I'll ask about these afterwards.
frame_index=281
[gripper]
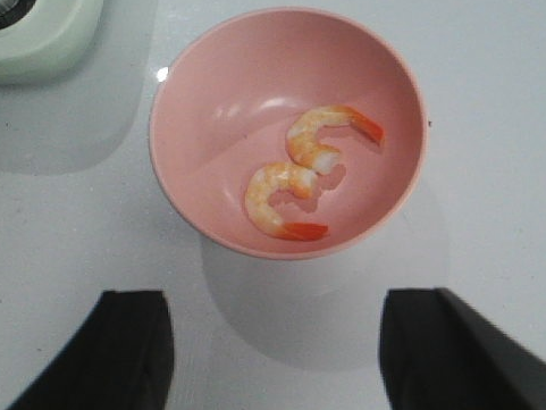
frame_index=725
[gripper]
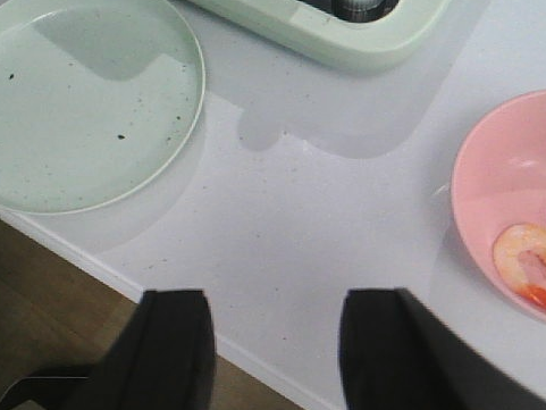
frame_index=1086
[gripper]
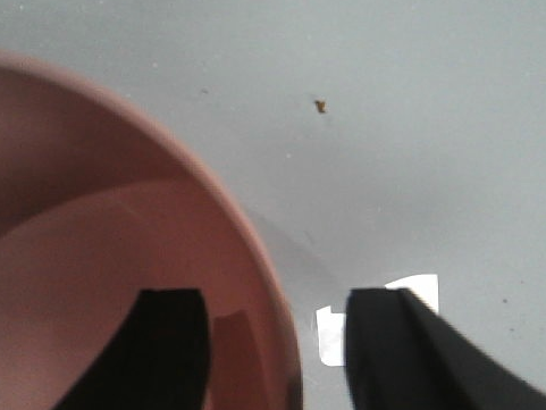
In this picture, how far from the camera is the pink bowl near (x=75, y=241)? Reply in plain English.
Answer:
Approximately 15.5 centimetres.
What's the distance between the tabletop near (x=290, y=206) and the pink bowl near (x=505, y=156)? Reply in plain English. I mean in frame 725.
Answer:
Just about 13.6 centimetres.
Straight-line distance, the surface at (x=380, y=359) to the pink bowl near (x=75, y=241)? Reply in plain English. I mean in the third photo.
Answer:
Best guess: 9.8 centimetres.
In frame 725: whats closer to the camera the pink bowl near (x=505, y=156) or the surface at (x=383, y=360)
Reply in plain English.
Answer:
Looks like the surface at (x=383, y=360).
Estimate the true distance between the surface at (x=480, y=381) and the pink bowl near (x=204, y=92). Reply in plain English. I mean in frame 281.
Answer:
About 24.4 centimetres apart.
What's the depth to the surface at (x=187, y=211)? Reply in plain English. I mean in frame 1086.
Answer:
Depth: 15.7 centimetres.
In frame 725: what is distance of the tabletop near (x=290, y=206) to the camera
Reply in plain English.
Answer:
36.6 centimetres.
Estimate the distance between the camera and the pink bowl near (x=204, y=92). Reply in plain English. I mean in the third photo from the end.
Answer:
Somewhere near 30.3 centimetres.
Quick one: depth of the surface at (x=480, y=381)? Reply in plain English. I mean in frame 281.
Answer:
About 8.7 centimetres.
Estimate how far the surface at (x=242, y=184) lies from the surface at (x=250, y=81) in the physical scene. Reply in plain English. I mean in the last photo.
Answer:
That's roughly 3.1 centimetres.
